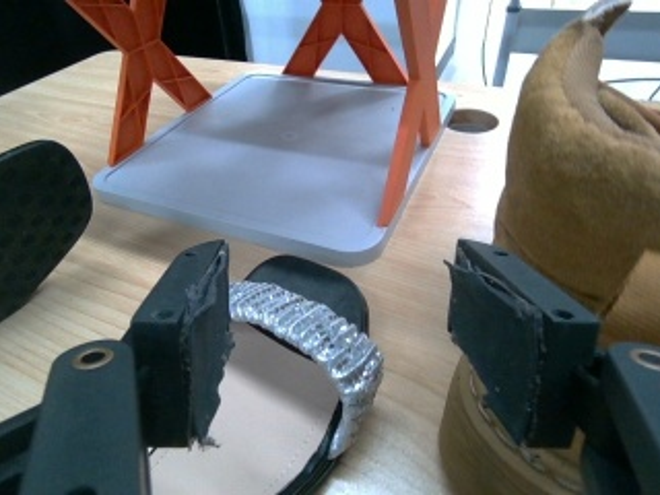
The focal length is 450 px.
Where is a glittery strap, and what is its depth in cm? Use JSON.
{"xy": [291, 316], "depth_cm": 18.4}
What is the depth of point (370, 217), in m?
0.294
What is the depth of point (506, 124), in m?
0.395
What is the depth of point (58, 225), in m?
0.262
